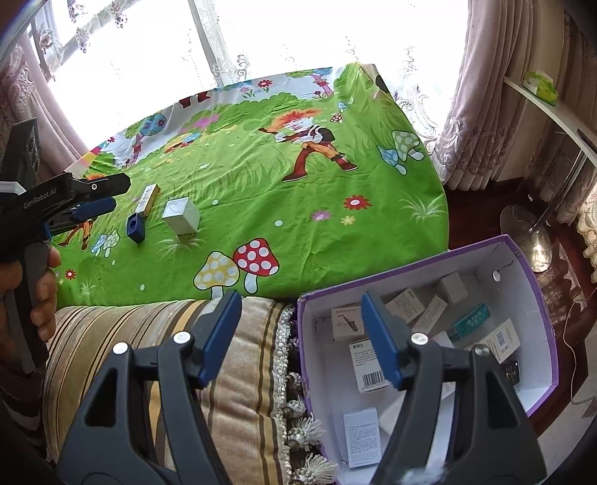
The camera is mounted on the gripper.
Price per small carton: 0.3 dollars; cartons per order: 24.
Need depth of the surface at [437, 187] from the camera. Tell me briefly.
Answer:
I'd estimate 0.278 m.
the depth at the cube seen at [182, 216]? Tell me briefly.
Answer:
Somewhere near 0.282 m.
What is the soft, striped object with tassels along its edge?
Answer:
It is a cushion.
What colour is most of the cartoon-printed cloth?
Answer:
Most of the cloth is bright green.
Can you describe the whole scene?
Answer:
A table covered with a cartoon-printed cloth stands in front of a bright window with sheer and heavier curtains. A few small blocks or boxes sit on the cloth, and a striped cushion and an open container of small boxes are in front of it. Dark gripper parts reach in from the bottom, and a hand holds another dark device at the left.
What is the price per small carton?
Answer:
The price per small carton is 0.3 dollars.
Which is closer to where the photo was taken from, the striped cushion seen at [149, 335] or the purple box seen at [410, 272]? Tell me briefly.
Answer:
The striped cushion sits closer.
